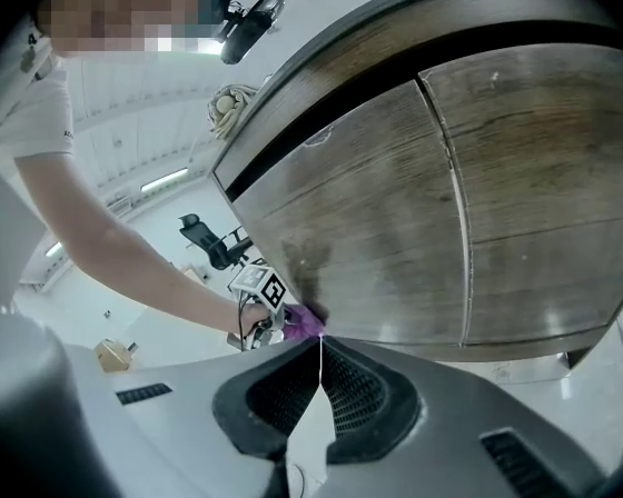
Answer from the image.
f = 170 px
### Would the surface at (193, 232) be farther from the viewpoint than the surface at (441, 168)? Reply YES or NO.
YES

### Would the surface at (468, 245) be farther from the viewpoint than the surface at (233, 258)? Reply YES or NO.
NO

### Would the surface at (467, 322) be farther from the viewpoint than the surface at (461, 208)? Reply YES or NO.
YES

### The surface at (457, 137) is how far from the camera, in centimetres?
11.2

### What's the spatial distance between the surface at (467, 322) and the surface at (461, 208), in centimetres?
21.6

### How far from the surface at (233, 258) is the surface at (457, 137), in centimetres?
213.6

